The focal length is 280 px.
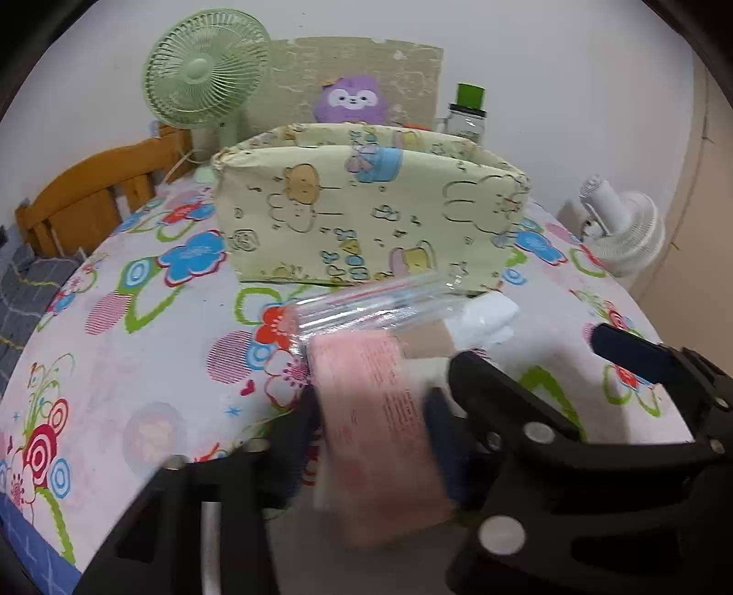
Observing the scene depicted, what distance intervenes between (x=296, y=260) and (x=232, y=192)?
2.46 inches

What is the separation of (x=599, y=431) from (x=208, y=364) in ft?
0.803

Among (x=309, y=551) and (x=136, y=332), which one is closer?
(x=309, y=551)

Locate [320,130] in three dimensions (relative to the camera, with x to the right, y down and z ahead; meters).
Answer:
(-0.049, -0.190, 0.234)

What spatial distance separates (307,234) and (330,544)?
16.5cm

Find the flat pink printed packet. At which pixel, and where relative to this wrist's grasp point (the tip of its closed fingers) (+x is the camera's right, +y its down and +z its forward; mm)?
(380, 426), offset (4, 4, -32)

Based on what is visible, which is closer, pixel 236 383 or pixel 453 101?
pixel 236 383

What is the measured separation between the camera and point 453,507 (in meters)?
0.085

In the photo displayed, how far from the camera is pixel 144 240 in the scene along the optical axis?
0.249 meters

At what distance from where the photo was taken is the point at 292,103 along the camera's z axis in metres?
0.451

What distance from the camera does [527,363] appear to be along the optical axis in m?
0.160

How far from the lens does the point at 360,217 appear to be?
0.155m

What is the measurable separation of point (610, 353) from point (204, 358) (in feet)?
0.775

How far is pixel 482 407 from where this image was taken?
0.071m

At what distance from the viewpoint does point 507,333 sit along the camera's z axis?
0.177 m

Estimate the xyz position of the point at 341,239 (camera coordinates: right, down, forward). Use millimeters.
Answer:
(-17, -49, 166)

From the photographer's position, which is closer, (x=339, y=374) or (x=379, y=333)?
(x=339, y=374)

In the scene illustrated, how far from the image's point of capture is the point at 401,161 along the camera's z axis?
0.427ft
